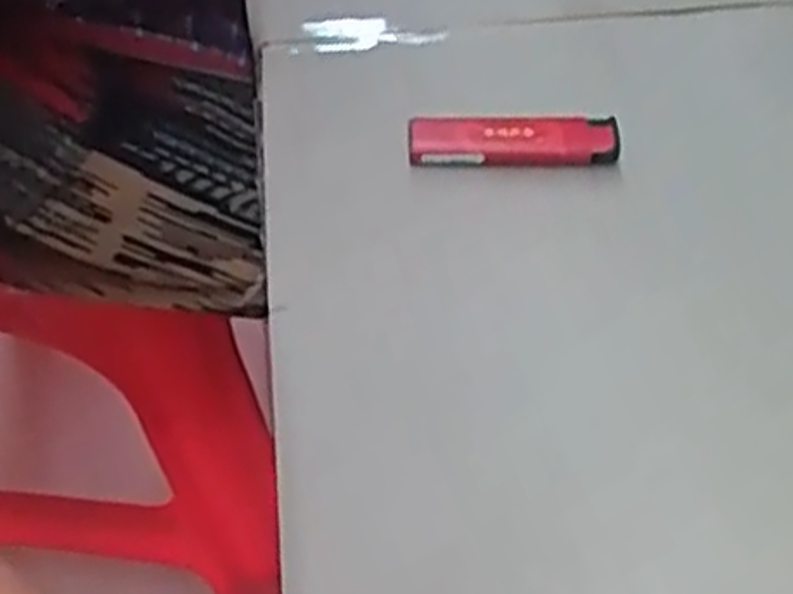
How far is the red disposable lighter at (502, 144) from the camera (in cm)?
38.8
